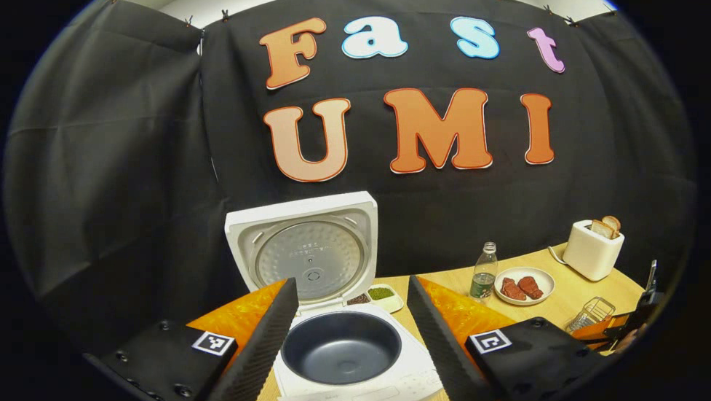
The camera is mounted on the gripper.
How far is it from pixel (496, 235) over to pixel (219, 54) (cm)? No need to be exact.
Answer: 145 cm.
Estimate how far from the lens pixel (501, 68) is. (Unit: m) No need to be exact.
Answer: 0.59 m.
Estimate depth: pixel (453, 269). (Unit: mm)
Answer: 804 mm.
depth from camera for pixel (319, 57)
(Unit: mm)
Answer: 687 mm.
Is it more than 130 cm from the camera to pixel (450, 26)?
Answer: No.
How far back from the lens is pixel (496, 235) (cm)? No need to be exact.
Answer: 74 cm.
